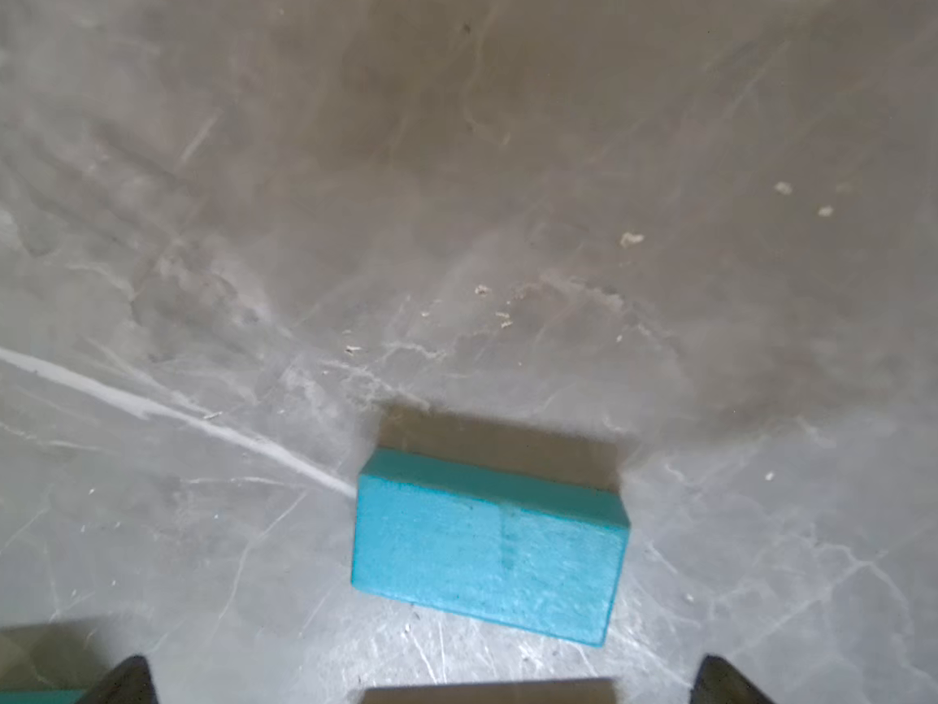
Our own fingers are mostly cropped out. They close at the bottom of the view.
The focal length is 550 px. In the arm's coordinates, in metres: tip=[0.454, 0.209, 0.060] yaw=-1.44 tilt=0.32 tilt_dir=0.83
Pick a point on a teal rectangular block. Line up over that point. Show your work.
Teal rectangular block: pixel (478, 543)
Going straight down, the gripper lands at: (432, 574)
Offset right in the image ≈ 0.010 m
Offset up in the image ≈ 0.008 m
Image right, in the arm's axes = (cos(yaw), sin(yaw)) = (cos(-1.44), sin(-1.44)) = (0.130, -0.991)
Image up, in the arm's axes = (-sin(yaw), cos(yaw)) = (0.991, 0.130)
Move = offset right * image right + offset up * image up = 0.010 * (0.130, -0.991) + 0.008 * (0.991, 0.130) = (0.009, -0.009) m
Goal = tip + move = (0.454, 0.209) + (0.009, -0.009) = (0.463, 0.200) m
Distance to move = sqrt(0.009^2 + (-0.009)^2) = 0.013 m
Lined up already (within 0.02 m)? 0.013 < 0.02, so yes
